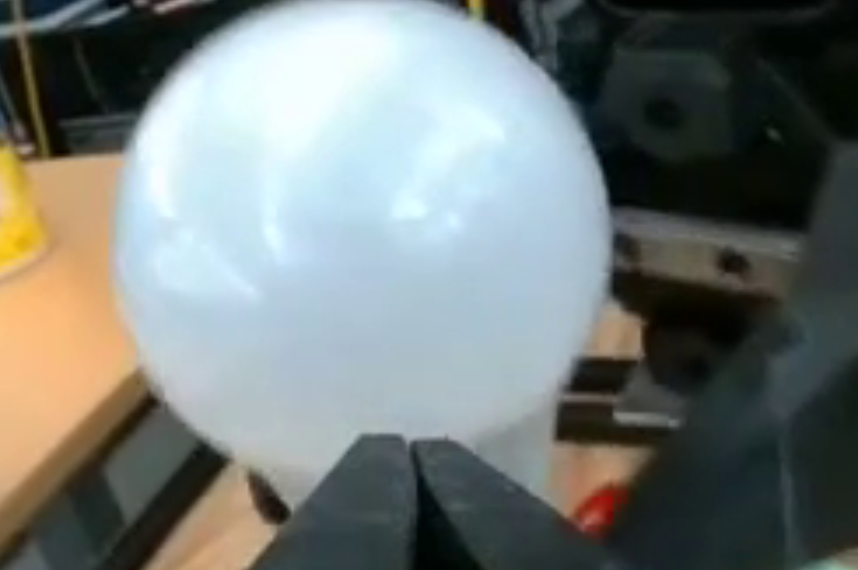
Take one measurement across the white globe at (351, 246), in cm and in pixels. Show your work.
Real size ≈ 5.5 cm
Opposite edges: (117, 246), (607, 246)
Size in the image = 607 − 117 = 490 px
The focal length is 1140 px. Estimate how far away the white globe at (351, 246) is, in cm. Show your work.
Depth = focal length × real size / size in the image = 1140 × 5.5 / 490 = 12.8 cm
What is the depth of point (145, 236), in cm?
12.8
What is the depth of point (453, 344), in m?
0.122
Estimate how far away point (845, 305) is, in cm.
14.3
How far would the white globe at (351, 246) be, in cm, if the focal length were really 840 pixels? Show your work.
Depth = focal length × real size / size in the image = 840 × 5.5 / 490 = 9.4 cm
